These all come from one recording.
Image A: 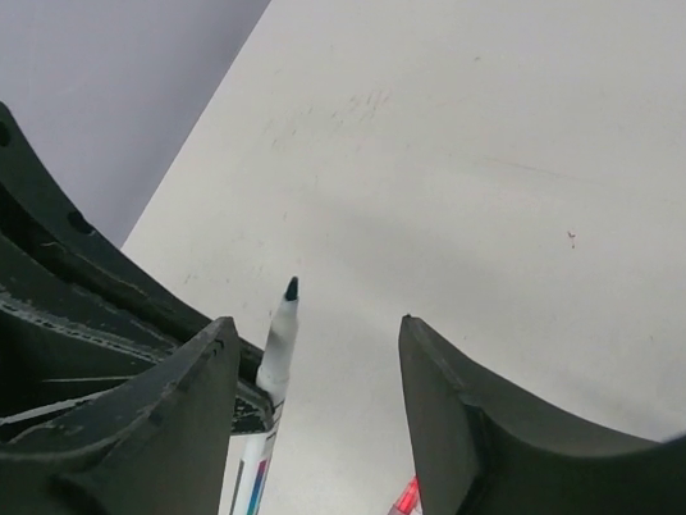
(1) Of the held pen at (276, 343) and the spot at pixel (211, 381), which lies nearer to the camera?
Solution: spot at pixel (211, 381)
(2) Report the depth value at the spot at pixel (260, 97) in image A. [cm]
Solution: 60.8
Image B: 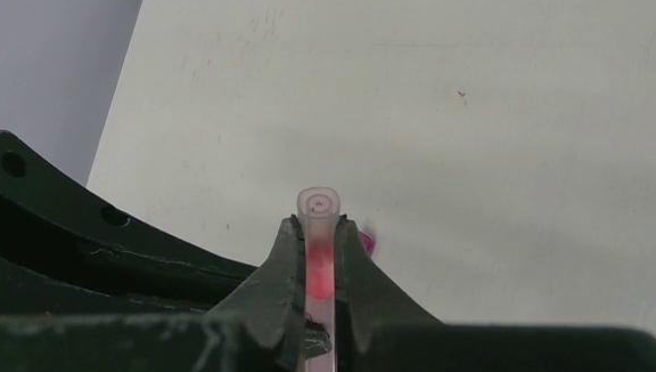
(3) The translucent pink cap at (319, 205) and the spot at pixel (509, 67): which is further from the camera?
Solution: spot at pixel (509, 67)
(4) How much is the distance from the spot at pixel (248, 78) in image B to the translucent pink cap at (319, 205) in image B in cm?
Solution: 35.9
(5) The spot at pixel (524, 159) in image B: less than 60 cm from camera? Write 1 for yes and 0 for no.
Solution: 1
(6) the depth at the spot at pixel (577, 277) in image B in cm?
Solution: 26.4
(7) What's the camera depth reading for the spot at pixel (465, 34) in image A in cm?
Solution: 45.3
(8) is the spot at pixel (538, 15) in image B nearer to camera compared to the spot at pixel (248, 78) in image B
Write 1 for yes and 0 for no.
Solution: 1
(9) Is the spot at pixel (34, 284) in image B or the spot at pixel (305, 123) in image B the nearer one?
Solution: spot at pixel (34, 284) in image B
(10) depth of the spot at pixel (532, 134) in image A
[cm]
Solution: 37.5
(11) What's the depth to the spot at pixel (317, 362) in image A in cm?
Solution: 40.6
